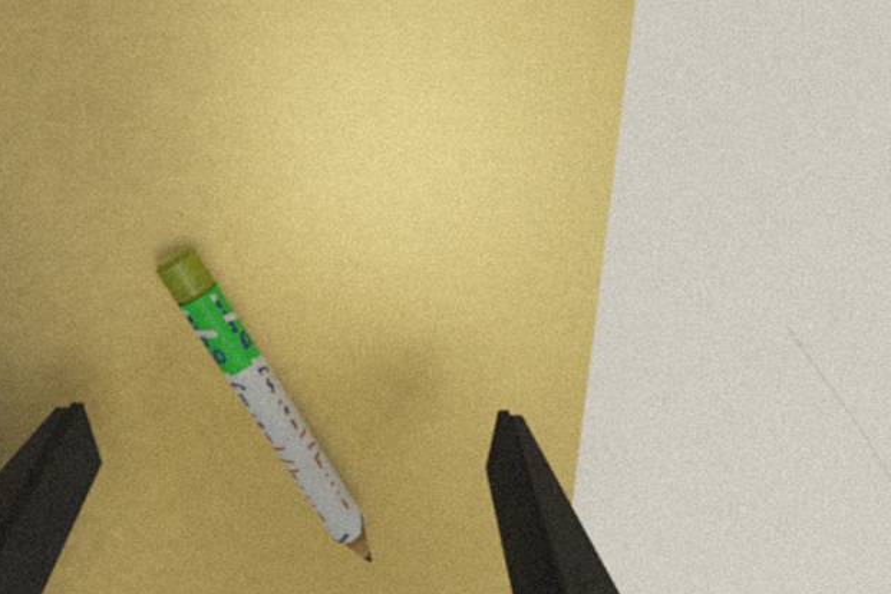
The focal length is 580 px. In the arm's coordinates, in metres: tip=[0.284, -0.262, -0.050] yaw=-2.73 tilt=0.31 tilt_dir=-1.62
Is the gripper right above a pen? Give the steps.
Pen: at (263, 395)
Going straight down, the gripper lands at: (290, 377)
Offset right in the image ≈ -0.006 m
Offset up in the image ≈ 0.001 m
Image right, in the arm's axes = (cos(yaw), sin(yaw)) = (cos(-2.73), sin(-2.73)) = (-0.916, -0.400)
Image up, in the arm's axes = (-sin(yaw), cos(yaw)) = (0.400, -0.916)
Move = offset right × image right + offset up × image up = -0.006 × (-0.916, -0.400) + 0.001 × (0.400, -0.916) = (0.006, 0.001) m
New position = tip + move = (0.284, -0.262) + (0.006, 0.001) = (0.290, -0.261) m
Length of the move = √(0.006² + 0.001²) = 0.006 m
Lined up (within 0.02 m)? 0.006 < 0.02, so yes
